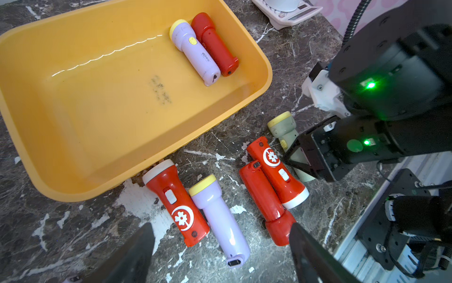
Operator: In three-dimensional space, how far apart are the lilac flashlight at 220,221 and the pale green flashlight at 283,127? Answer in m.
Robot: 0.182 metres
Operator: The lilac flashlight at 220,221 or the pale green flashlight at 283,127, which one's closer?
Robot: The lilac flashlight
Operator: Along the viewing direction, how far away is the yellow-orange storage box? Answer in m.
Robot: 0.269 metres
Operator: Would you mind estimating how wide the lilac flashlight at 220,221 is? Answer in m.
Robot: 0.036 metres
